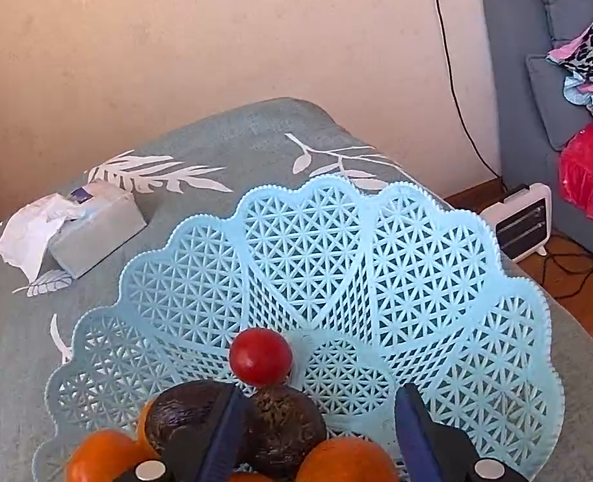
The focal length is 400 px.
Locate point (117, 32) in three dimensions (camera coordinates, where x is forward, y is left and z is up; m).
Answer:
(0.884, 0.473, 0.567)

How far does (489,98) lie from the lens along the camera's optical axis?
1.29 meters

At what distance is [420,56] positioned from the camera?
1.16m

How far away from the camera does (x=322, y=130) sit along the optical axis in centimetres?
43.9

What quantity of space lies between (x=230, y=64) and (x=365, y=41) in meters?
0.40

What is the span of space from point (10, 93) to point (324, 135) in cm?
97.5

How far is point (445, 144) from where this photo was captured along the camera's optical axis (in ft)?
4.38

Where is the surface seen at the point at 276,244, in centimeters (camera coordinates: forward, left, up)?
(21.7, 1.1, -0.2)

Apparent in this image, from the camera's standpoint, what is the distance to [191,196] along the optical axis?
15.45 inches

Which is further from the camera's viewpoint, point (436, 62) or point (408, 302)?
point (436, 62)

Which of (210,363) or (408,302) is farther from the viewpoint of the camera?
(210,363)

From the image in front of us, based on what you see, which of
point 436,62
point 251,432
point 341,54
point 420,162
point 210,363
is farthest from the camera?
point 420,162

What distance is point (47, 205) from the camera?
1.151 feet

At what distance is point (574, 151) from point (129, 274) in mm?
1295

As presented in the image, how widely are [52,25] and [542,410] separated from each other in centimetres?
120.1

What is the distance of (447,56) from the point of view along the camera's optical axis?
1175mm

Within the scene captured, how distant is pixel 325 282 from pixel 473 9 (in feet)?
4.44

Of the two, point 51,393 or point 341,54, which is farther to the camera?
point 341,54

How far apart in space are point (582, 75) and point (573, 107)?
4.76 inches

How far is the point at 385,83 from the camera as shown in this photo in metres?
1.17

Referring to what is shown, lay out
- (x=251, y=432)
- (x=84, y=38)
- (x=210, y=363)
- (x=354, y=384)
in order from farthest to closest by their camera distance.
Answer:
1. (x=84, y=38)
2. (x=210, y=363)
3. (x=354, y=384)
4. (x=251, y=432)

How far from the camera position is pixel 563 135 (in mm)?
1068

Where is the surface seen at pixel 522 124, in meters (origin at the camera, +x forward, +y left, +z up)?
(1.205, -0.778, 0.434)
